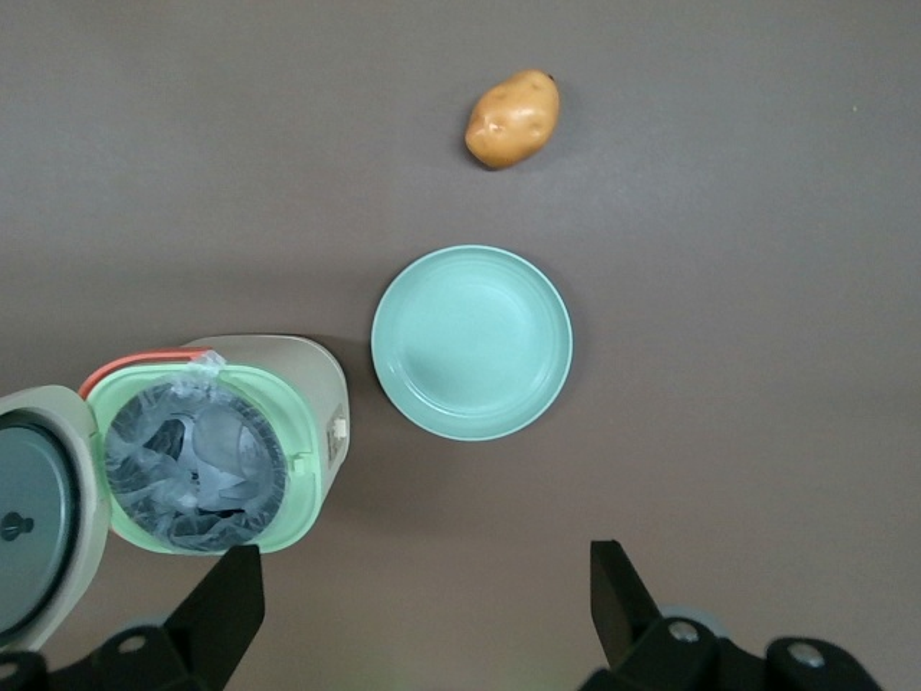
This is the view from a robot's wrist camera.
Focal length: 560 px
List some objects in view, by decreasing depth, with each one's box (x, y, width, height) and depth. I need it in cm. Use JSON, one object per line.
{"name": "turquoise plate", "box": [371, 245, 202, 196], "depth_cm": 57.1}
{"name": "brown potato", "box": [465, 69, 95, 99], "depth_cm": 47.5}
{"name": "clear plastic bag", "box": [105, 353, 181, 200], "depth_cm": 42.6}

